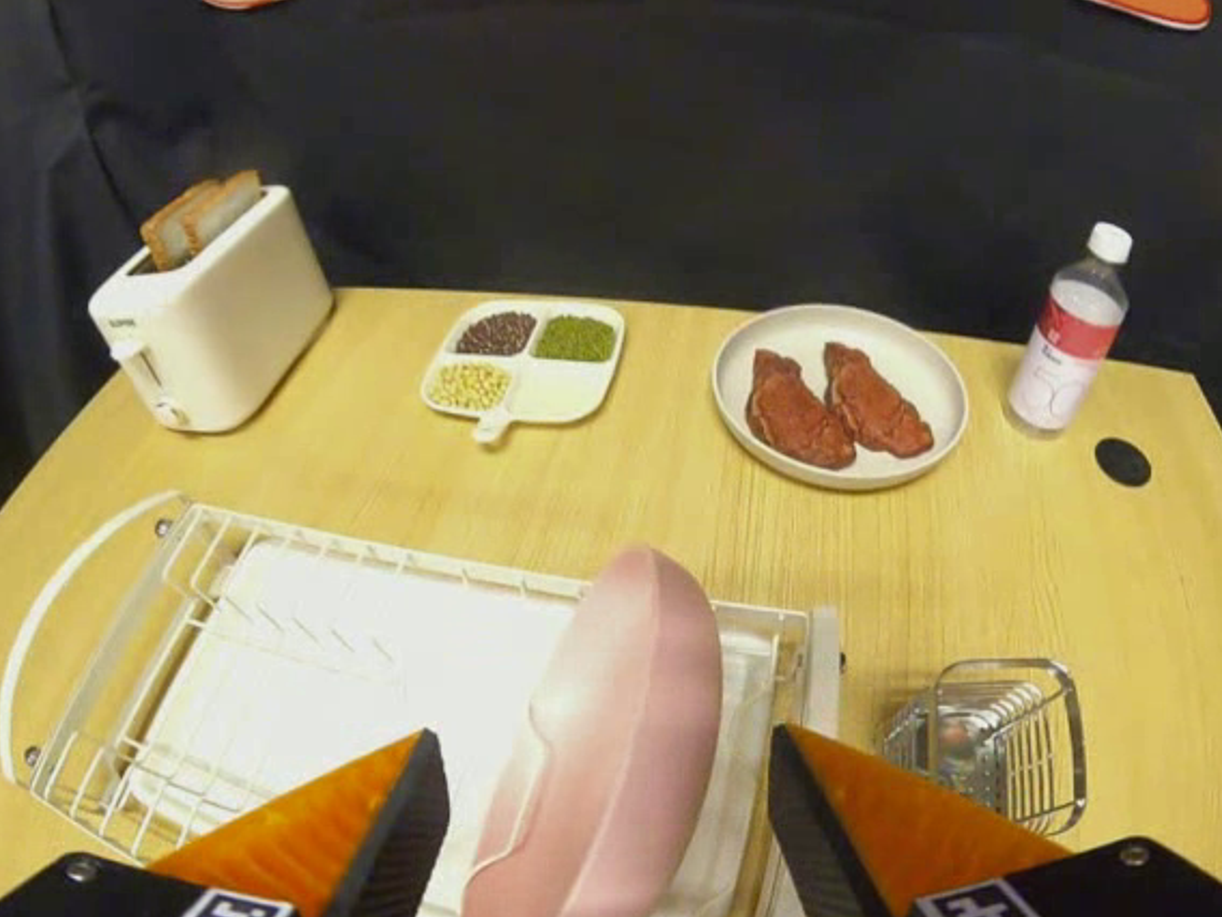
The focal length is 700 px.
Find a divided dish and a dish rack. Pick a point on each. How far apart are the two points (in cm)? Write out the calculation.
Divided dish: pixel (523, 360), depth ≈ 54.0 cm
Dish rack: pixel (216, 666), depth ≈ 37.9 cm
Difference across the image ≈ 29.9 cm
Depth difference = 54.0 − 37.9 = 16.1 cm
Straight-line distance = √(difference across the image² + depth difference²) = √(29.9² + 16.1²) = 34.0 cm
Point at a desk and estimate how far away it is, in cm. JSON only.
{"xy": [1096, 580], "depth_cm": 36.2}
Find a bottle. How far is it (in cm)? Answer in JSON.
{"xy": [1068, 332], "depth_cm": 38.8}
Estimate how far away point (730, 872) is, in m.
0.274
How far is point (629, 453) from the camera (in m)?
0.477
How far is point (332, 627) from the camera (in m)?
0.392
